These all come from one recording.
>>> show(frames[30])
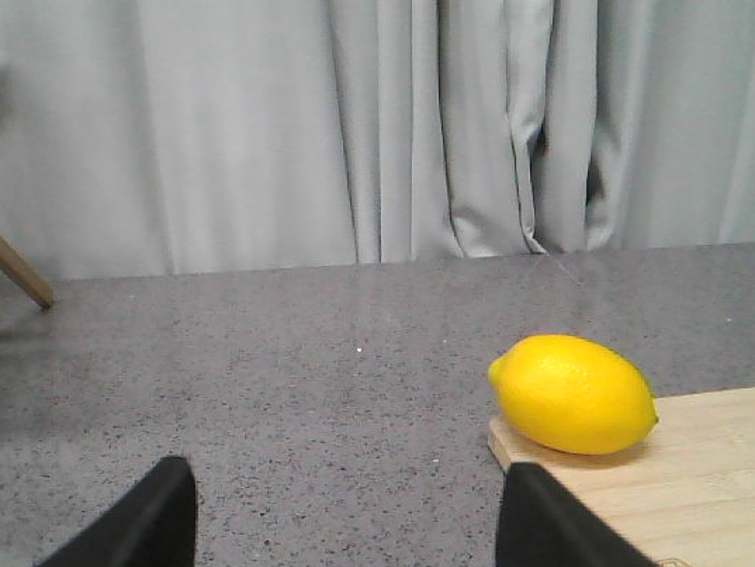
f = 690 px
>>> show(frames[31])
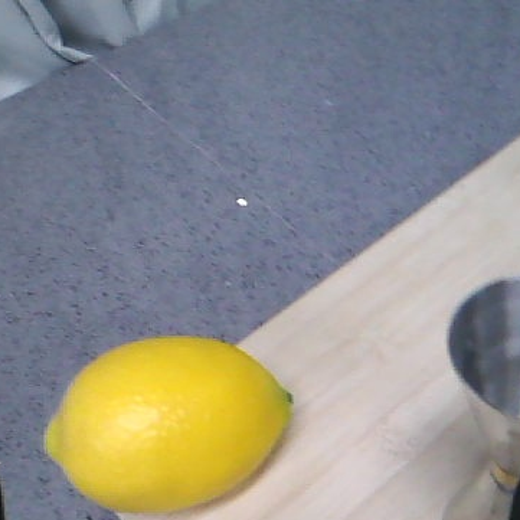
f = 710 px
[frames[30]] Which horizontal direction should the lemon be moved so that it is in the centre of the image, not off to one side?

Left

